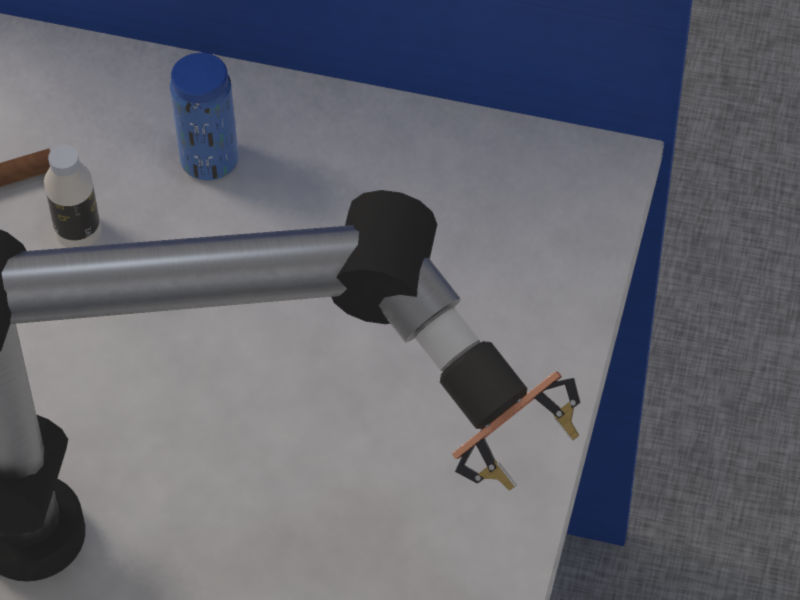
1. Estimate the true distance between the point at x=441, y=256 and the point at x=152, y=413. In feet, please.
about 1 foot
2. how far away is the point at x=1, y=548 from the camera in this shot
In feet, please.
about 8 feet
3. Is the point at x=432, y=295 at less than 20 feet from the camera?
yep
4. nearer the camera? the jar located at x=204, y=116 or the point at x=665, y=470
the jar located at x=204, y=116
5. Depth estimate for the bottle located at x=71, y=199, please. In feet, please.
about 8 feet
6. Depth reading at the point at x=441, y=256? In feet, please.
about 9 feet
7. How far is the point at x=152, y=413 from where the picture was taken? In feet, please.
about 8 feet
